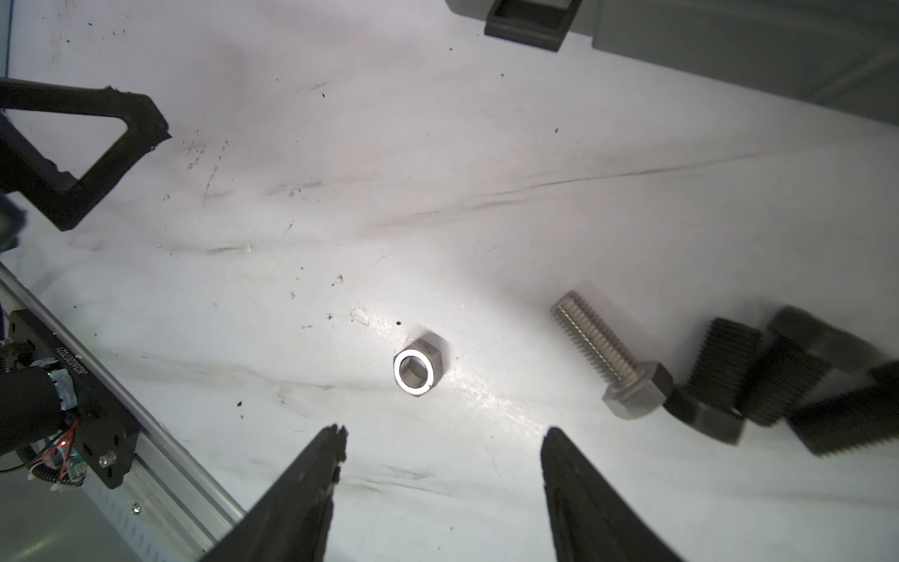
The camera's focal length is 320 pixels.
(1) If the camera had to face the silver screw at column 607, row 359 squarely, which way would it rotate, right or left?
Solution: Right.
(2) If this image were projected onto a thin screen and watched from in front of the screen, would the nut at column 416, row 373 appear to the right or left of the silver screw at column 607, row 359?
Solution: Left.
